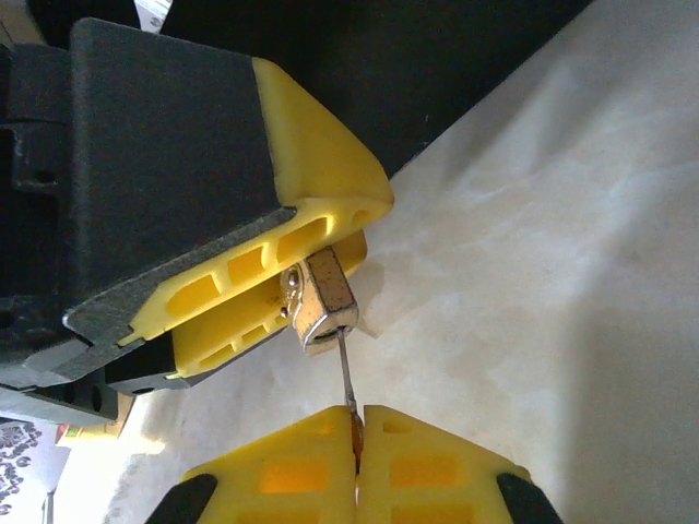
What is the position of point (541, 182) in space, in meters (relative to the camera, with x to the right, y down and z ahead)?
(0.047, -0.021, 0.105)

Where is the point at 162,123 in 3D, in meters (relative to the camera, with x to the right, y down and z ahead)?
(-0.032, -0.024, 0.073)

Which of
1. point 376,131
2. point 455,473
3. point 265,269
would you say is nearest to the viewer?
point 455,473

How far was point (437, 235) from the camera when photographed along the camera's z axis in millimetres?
128

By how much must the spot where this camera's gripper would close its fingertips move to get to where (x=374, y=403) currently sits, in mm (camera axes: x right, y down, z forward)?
(7, 5, 33)

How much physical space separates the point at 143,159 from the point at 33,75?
34 millimetres

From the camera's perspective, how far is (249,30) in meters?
0.111

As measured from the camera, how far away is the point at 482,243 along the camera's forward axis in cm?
11.3

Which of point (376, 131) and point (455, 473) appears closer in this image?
point (455, 473)

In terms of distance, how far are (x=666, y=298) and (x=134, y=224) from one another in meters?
0.090

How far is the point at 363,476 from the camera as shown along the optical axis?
0.063 m

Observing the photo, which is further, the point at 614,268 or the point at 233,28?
the point at 233,28

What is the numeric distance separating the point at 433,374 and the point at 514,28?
0.304ft

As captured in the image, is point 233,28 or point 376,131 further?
point 376,131

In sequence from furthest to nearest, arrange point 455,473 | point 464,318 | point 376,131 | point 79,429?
point 79,429, point 376,131, point 464,318, point 455,473

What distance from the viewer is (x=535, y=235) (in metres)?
0.101

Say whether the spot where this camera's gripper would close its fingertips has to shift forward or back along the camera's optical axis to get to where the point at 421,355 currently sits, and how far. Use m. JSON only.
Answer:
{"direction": "forward", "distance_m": 0.024}

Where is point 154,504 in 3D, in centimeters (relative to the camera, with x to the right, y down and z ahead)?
(-11.1, 13.6, 24.2)

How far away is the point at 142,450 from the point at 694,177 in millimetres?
332

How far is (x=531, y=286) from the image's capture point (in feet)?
0.320

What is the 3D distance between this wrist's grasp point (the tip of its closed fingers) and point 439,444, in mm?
26

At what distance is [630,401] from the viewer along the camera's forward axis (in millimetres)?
74

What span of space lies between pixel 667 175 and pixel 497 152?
46 millimetres

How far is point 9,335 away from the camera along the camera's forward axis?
6.2 centimetres

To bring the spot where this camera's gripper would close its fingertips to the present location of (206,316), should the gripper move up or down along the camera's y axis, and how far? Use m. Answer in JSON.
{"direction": "up", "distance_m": 0.023}

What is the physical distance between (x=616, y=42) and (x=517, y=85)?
0.026m

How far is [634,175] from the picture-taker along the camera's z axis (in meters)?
0.087
